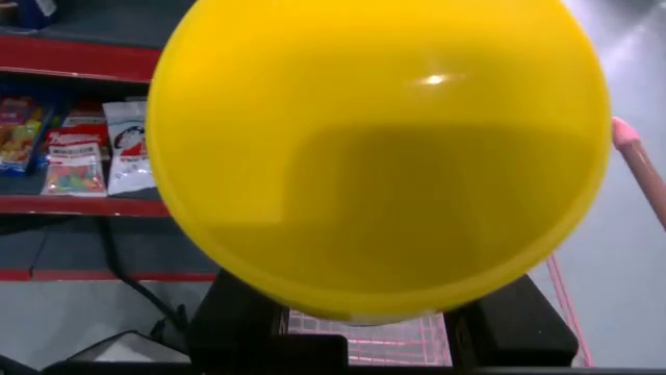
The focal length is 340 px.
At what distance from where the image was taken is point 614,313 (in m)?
1.411

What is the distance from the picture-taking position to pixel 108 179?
0.755 metres

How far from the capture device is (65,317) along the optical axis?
3.395 ft

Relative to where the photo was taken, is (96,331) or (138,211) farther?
(96,331)

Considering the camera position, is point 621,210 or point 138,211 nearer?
point 138,211

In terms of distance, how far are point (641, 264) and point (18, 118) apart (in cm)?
226.1

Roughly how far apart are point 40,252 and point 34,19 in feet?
3.078

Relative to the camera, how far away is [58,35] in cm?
40.4

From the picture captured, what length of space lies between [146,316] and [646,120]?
2.793 metres

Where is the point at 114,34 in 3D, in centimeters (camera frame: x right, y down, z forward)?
(-26.6, -18.7, 41.8)

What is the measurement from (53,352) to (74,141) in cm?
67.3

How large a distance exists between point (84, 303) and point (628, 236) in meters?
2.186

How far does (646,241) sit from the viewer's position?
1.583 meters

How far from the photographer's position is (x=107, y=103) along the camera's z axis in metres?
0.770

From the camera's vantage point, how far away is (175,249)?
3.594ft

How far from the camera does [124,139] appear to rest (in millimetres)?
765

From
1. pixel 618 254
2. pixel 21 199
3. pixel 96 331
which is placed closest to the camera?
pixel 21 199

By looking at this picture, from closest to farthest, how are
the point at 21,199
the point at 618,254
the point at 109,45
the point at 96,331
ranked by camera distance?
the point at 109,45 → the point at 21,199 → the point at 96,331 → the point at 618,254

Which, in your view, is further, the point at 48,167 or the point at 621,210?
the point at 621,210

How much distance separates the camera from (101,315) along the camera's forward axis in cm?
105.0

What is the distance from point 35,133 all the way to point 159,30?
549 mm

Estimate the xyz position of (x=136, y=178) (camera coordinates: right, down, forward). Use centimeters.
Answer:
(-43.1, -2.2, 75.4)

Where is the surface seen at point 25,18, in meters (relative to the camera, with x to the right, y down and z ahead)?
(-0.342, -0.190, 0.385)
